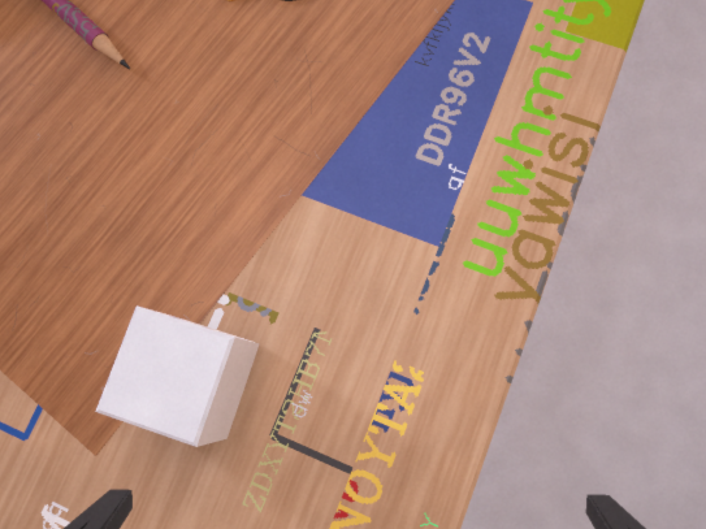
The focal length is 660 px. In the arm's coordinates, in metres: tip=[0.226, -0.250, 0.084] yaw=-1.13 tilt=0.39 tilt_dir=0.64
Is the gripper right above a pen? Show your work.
Pen: pixel (60, 5)
Going straight down, the gripper lands at: (389, 446)
Error right in the image ≈ -0.168 m
Error up in the image ≈ 0.211 m
Image right, in the arm's axes = (cos(yaw), sin(yaw)) = (cos(-1.13), sin(-1.13)) = (0.427, -0.904)
Image up, in the arm's axes = (-sin(yaw), cos(yaw)) = (0.904, 0.427)
Move = error right × image right + error up × image up = -0.168 × (0.427, -0.904) + 0.211 × (0.904, 0.427) = (0.119, 0.242) m
Target = tip + move = (0.226, -0.250) + (0.119, 0.242) = (0.345, -0.008) m
Length of the move = √(0.119² + 0.242²) = 0.270 m
Lined up (within 0.02 m)? 0.270 ≥ 0.02, so no
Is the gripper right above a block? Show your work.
Block: pixel (177, 378)
Going straight down, the gripper lands at: (389, 446)
Error right in the image ≈ -0.079 m
Error up in the image ≈ 0.027 m
Image right, in the arm's axes = (cos(yaw), sin(yaw)) = (cos(-1.13), sin(-1.13)) = (0.427, -0.904)
Image up, in the arm's axes = (-sin(yaw), cos(yaw)) = (0.904, 0.427)
Move = error right × image right + error up × image up = -0.079 × (0.427, -0.904) + 0.027 × (0.904, 0.427) = (-0.009, 0.083) m
Target = tip + move = (0.226, -0.250) + (-0.009, 0.083) = (0.217, -0.167) m
Length of the move = √((-0.009)² + 0.083²) = 0.083 m
Lined up (within 0.02 m)? 0.083 ≥ 0.02, so no
